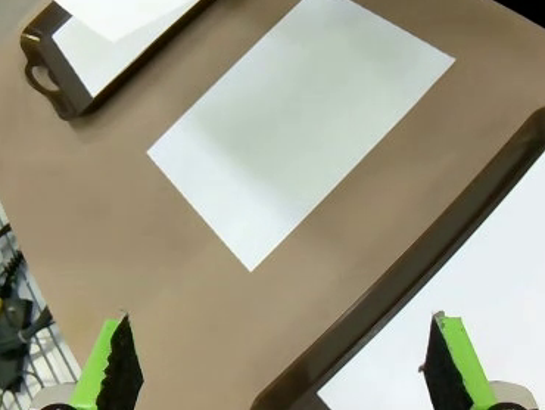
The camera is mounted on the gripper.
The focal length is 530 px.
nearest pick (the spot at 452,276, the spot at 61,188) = the spot at 452,276
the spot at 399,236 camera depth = 46.2 centimetres
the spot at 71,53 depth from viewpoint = 74.6 centimetres
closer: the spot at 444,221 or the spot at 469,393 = the spot at 469,393
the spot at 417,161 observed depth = 48.2 centimetres
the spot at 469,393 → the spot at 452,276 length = 34.4 centimetres
